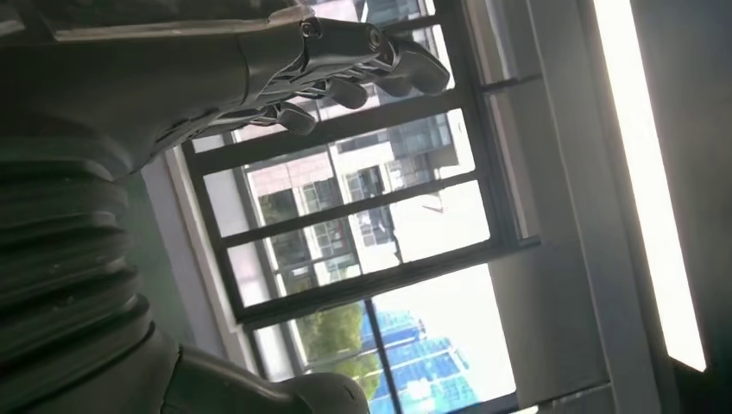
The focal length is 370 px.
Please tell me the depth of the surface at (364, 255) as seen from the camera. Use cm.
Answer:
269.9 cm.
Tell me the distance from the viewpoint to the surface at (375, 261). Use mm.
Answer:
2706 mm.
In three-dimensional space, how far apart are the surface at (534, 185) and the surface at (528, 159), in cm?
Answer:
18.5 cm.
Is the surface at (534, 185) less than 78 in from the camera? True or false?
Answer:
False.
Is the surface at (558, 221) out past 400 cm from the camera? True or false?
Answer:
False.
